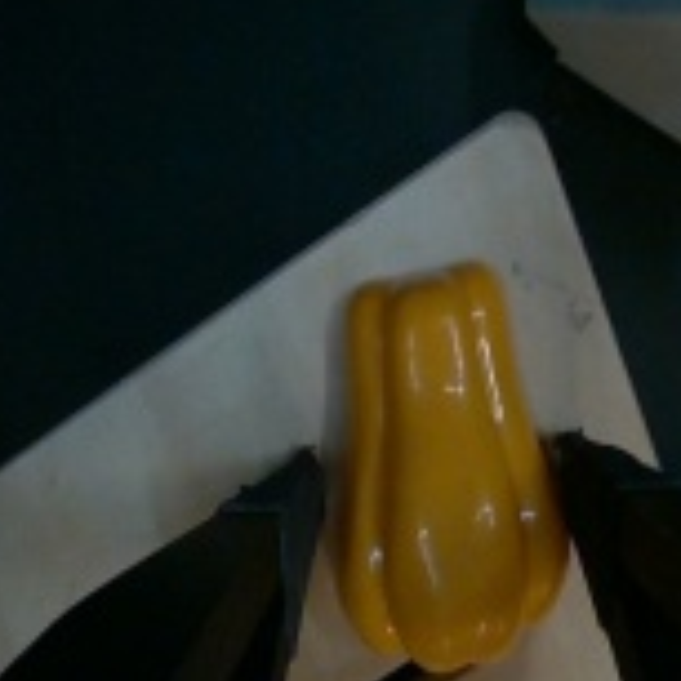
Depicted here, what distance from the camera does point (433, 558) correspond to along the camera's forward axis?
5.15 inches

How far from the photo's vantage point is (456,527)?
131mm

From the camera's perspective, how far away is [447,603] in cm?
13.0

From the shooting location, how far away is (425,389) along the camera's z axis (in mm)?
135

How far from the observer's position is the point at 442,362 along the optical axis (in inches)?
5.31

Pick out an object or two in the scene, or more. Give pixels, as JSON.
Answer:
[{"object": "tan drawer", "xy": [140, 522]}]
